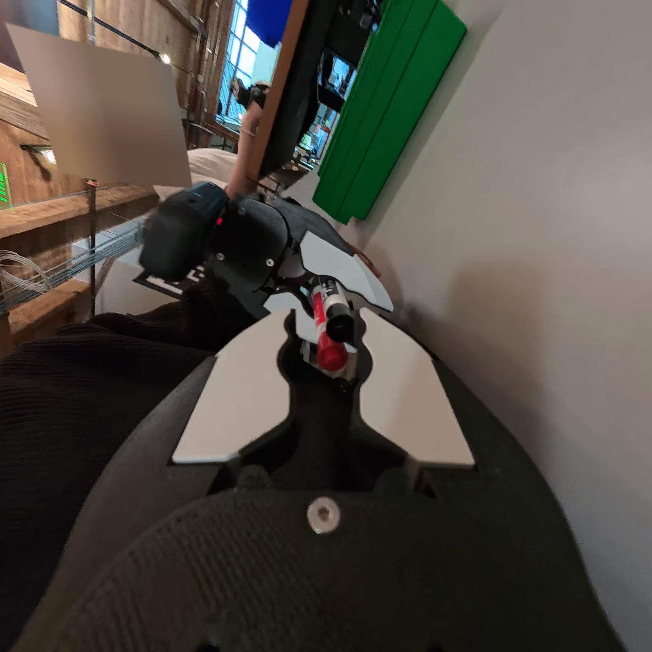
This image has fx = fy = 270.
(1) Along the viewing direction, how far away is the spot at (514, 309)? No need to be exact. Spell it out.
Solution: Fifteen centimetres.
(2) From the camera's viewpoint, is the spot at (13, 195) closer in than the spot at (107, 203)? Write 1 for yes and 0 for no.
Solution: 1
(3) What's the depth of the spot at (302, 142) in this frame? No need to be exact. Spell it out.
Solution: Four hundred seventy-five centimetres.
